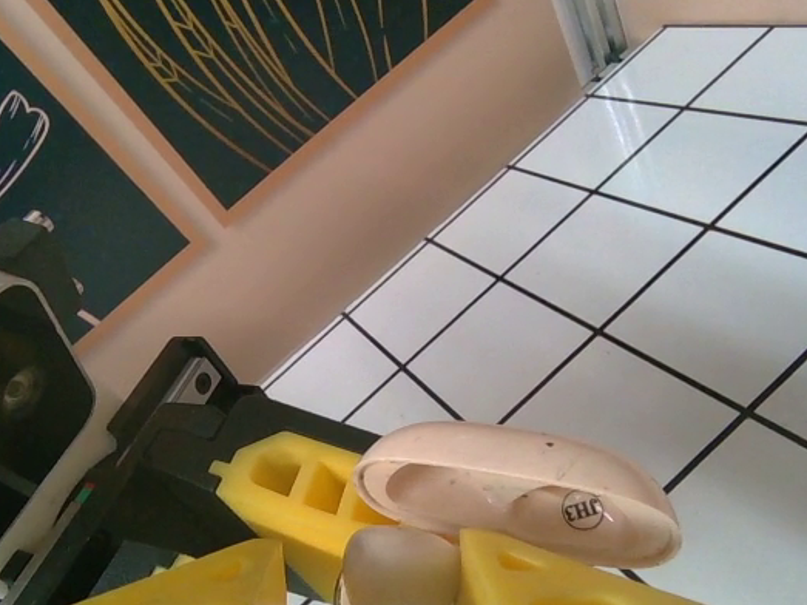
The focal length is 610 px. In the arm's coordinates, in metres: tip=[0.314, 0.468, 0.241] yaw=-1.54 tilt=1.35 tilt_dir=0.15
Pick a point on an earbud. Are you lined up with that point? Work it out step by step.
Earbud: pixel (403, 591)
Spot straight below the gripper: (366, 567)
Error right in the picture ≈ 0.008 m
Error up in the picture ≈ -0.007 m
Picture right, in the arm's axes = (cos(yaw), sin(yaw)) = (cos(-1.54), sin(-1.54)) = (0.031, -1.000)
Picture up, in the arm's axes = (-sin(yaw), cos(yaw)) = (1.000, 0.031)
Move = error right · picture right + error up · picture up = 0.008 · (0.031, -1.000) + (-0.007) · (1.000, 0.031) = (-0.007, -0.008) m
Goal = tip + move = (0.314, 0.468) + (-0.007, -0.008) = (0.307, 0.460) m
Length of the move = √((-0.007)² + (-0.008)²) = 0.011 m
Lined up (within 0.02 m)? 0.011 < 0.02, so yes
